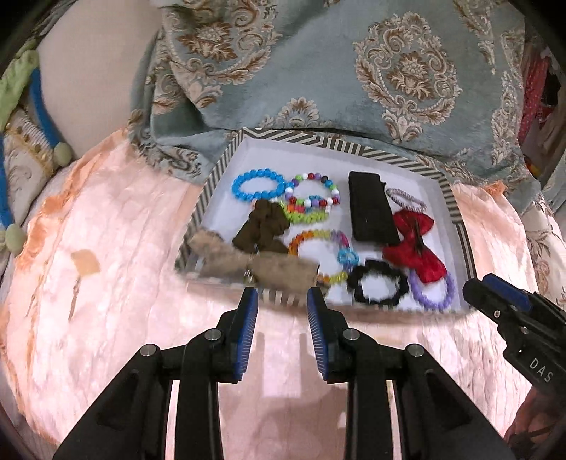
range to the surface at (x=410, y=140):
29.5 cm
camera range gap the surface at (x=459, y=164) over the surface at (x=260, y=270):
13.2 cm
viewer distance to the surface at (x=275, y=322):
18.7 cm
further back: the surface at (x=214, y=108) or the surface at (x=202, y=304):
the surface at (x=214, y=108)
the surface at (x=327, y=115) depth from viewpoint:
28.2 cm
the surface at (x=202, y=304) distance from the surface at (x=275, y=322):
7.1 cm
